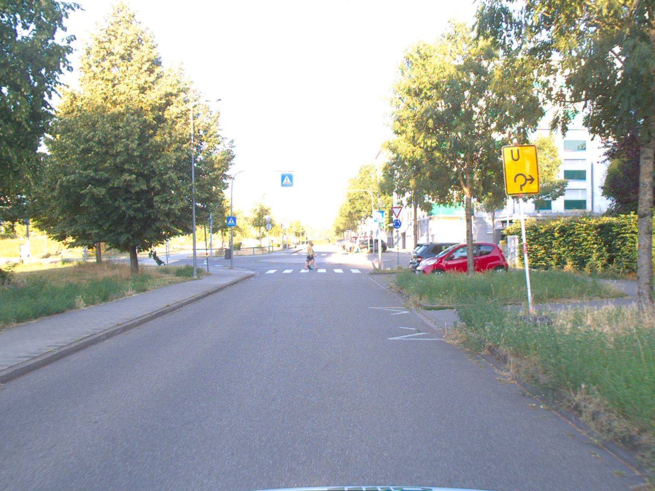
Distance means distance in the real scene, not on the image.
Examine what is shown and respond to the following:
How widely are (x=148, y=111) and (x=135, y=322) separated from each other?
16000 millimetres

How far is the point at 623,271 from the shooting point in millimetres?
21918

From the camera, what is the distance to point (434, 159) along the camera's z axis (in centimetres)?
2296

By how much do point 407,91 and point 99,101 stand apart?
42.2ft

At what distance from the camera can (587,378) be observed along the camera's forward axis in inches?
246

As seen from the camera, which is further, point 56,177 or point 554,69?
point 56,177

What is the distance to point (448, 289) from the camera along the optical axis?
648 inches

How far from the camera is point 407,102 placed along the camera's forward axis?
808 inches

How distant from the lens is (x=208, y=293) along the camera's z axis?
21.2 m

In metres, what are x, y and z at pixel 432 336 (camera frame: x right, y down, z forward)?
(1.75, 1.44, 10.95)

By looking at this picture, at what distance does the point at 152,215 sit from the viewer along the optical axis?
27.9 metres

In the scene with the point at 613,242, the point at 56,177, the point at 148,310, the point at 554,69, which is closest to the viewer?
the point at 554,69

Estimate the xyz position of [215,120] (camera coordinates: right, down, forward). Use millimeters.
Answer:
(-4997, -5311, 29492)

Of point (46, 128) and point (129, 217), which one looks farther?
point (129, 217)

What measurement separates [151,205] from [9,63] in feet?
62.3

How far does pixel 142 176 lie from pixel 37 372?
19844 mm

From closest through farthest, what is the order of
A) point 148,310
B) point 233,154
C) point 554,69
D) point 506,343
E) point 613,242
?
point 506,343 < point 554,69 < point 148,310 < point 613,242 < point 233,154

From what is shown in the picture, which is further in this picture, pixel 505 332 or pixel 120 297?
pixel 120 297

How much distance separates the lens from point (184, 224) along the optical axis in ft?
97.2

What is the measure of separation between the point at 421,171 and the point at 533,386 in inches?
691

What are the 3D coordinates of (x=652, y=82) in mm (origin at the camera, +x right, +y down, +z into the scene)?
(4483, -2153, 9001)

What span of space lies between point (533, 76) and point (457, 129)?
888 cm

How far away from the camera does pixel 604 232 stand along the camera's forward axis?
23519 millimetres
